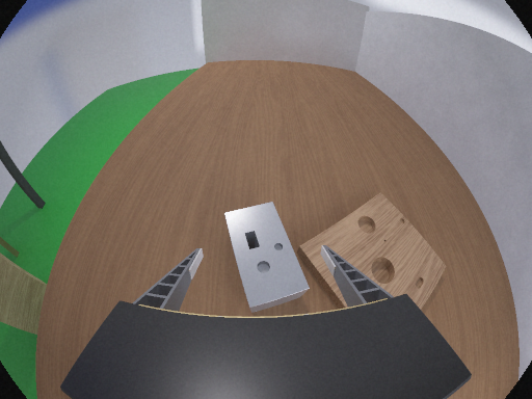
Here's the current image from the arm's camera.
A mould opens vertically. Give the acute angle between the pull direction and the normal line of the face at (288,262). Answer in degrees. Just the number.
0

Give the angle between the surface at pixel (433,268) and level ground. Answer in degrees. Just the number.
0

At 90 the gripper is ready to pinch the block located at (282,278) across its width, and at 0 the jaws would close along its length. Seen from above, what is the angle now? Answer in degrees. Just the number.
74

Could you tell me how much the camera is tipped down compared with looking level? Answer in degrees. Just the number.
51

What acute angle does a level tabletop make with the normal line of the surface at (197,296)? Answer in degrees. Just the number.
90

